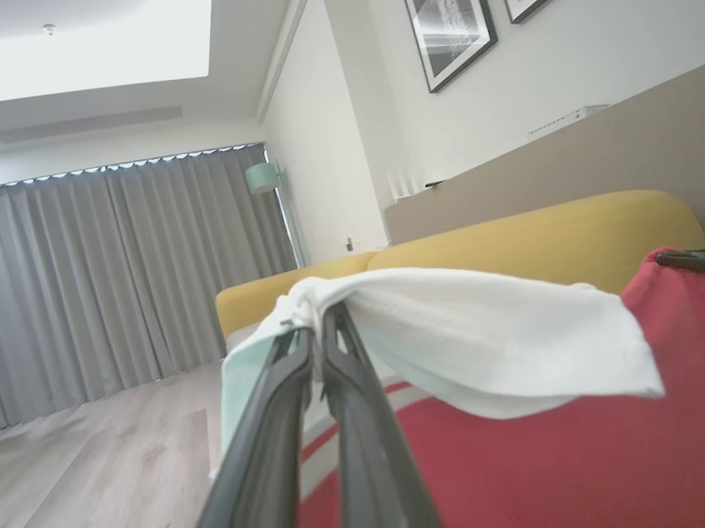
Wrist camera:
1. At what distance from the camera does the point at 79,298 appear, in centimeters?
Approx. 291.0 centimeters
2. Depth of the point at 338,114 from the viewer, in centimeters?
Approx. 216.1 centimeters
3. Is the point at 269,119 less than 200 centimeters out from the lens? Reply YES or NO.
NO
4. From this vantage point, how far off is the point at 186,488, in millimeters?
Approx. 1222 millimeters
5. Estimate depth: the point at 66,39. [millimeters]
Approx. 2018 millimeters
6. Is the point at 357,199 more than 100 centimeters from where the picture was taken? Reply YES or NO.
YES
